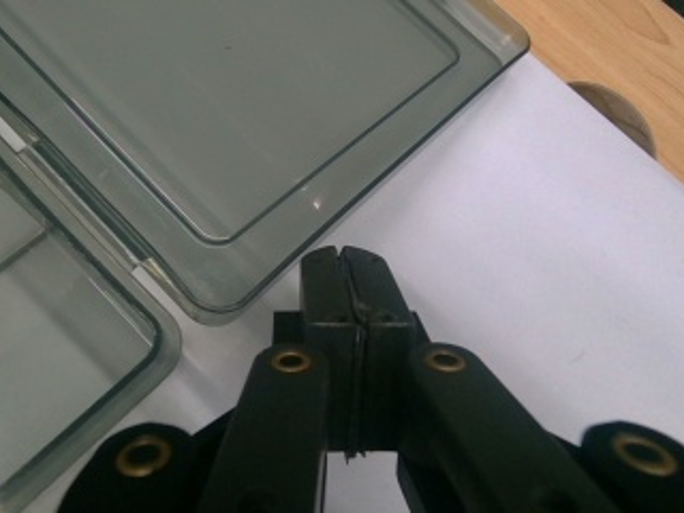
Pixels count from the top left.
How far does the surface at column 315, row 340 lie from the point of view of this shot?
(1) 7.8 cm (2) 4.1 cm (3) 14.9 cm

1

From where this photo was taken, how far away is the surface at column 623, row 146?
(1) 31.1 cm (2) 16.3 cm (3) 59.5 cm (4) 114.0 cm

2

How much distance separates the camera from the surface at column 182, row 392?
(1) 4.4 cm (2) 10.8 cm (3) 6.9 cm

2

